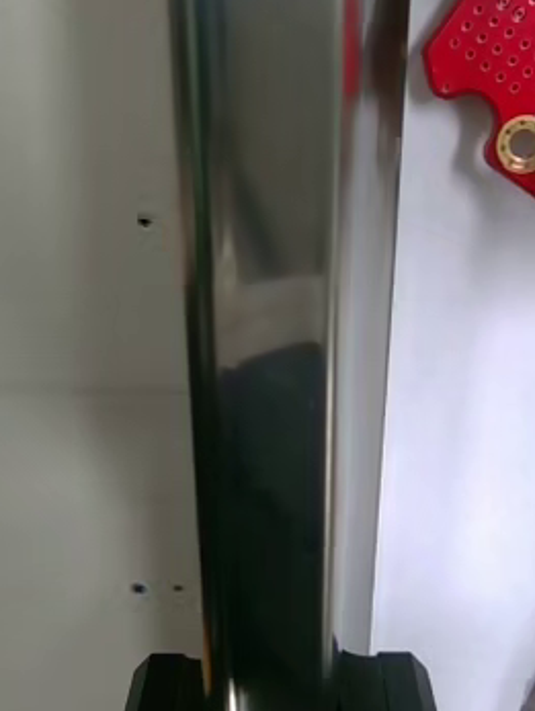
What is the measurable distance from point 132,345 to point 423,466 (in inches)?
1.84

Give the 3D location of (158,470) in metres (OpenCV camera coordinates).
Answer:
(-0.016, 0.016, 0.120)

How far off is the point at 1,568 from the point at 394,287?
0.073m

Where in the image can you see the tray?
(269, 140)

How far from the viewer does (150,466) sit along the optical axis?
12.0 centimetres

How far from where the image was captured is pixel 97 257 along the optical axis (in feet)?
0.340

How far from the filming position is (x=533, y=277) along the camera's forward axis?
10.9cm

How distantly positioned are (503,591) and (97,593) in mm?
65

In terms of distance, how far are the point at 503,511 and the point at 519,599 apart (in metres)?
0.019

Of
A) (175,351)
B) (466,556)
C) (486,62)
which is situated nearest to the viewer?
(486,62)

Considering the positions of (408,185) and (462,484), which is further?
(462,484)

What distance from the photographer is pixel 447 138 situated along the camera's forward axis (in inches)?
3.90

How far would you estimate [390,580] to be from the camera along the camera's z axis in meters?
0.133

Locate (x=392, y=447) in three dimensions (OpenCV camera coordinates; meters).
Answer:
(0.018, 0.013, 0.120)

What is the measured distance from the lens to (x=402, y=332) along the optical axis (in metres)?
0.111

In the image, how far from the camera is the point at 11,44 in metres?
0.091

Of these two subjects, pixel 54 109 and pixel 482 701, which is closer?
pixel 54 109

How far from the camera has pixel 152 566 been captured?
128 millimetres
